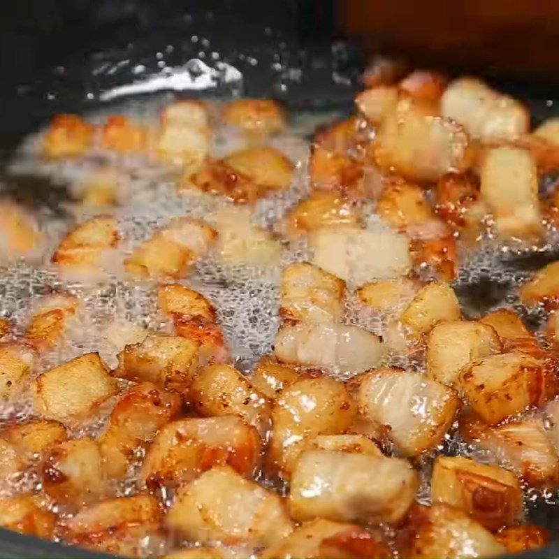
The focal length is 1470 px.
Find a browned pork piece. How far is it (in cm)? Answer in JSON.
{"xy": [351, 486], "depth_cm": 24.3}
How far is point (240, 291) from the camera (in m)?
0.319
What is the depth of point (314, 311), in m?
0.303
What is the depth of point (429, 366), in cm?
28.8
